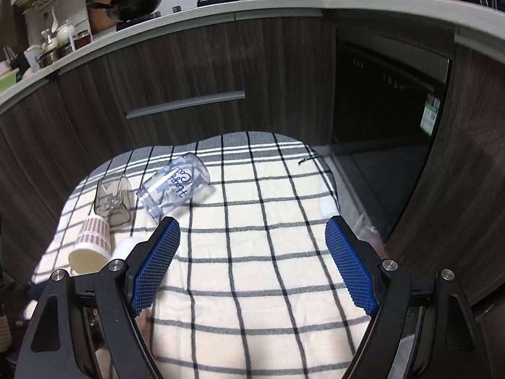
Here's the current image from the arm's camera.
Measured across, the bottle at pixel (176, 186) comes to 3 in.
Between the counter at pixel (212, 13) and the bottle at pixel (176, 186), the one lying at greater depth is the counter.
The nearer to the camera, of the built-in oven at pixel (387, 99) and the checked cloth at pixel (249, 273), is the checked cloth.
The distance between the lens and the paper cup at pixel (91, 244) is 9 in.
